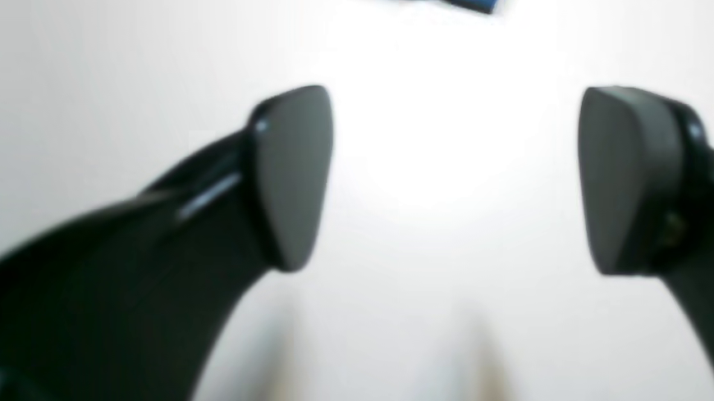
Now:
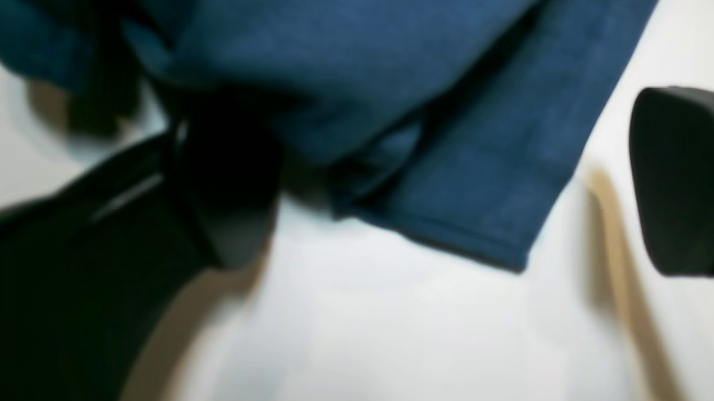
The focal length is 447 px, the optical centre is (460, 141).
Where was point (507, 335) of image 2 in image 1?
[552, 22]
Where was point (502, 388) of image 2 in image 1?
[553, 41]
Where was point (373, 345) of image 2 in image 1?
[486, 28]
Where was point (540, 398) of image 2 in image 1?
[572, 44]
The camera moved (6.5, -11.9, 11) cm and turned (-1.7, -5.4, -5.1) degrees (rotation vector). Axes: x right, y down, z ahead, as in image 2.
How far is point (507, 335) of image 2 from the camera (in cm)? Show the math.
In image 1: (552, 22)
Lens distortion: small
Corrected for the turn = (552, 22) rotated by (1.7, 5.4, 5.1) degrees = (609, 15)
Parallax in y = 15 - 335 = -320 px
Pixels from centre = 15 - 141 = -126 px
Depth = (focal length * move down - pixels from centre * move ahead) / parallax = (447 * (-11.9) - (-126) * 11) / (-320) = (-5319.3 - (-1386)) / (-320) = -3933.3 / (-320) = 12.3 cm
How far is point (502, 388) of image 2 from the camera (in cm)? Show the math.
In image 1: (553, 41)
Lens distortion: small
Corrected for the turn = (553, 41) rotated by (1.7, 5.4, 5.1) degrees = (608, 35)
Parallax in y = 35 - 388 = -353 px
Pixels from centre = 35 - 141 = -106 px
Depth = (focal length * move down - pixels from centre * move ahead) / parallax = (447 * (-11.9) - (-106) * 11) / (-353) = (-5319.3 - (-1166)) / (-353) = -4153.3 / (-353) = 11.8 cm
